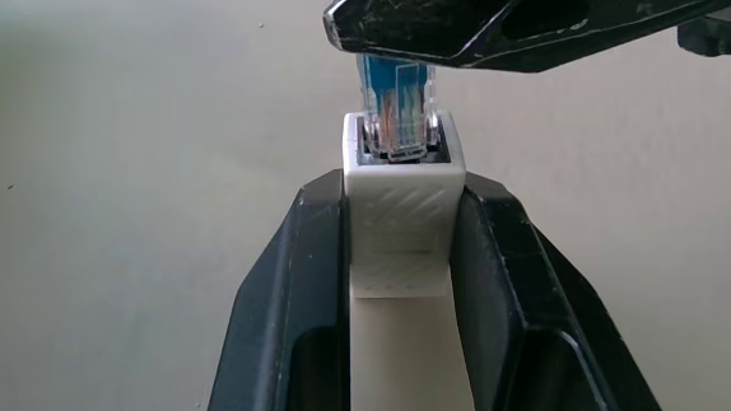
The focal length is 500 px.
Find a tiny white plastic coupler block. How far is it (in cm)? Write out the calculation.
Pixel: (403, 204)
Endpoints: (349, 206), (457, 203)
Size in pixels = √((457 - 349)² + (206 - 203)²) = 108 px
Actual size ≈ 1.8 cm
Depth = focal length × actual size / size in pixels = 500 × 1.8 / 108 = 8.3 cm
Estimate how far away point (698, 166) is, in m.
0.134
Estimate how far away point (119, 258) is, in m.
0.116
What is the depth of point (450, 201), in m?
0.085
